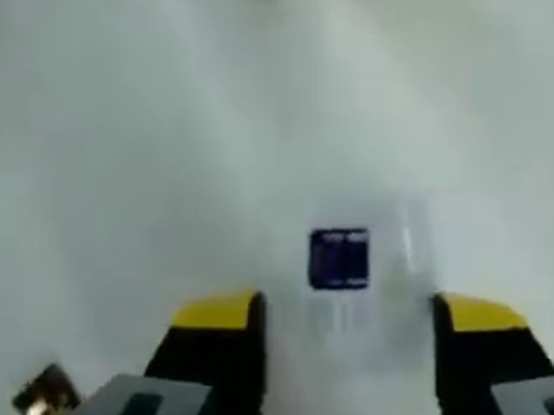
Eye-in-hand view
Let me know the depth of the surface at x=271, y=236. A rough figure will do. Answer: 15 centimetres
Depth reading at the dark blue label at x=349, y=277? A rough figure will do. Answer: 14 centimetres
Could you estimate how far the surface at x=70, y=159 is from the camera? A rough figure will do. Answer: 17 centimetres
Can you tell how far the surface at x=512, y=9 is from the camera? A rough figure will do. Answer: 14 centimetres
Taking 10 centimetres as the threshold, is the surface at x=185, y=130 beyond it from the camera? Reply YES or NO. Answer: YES
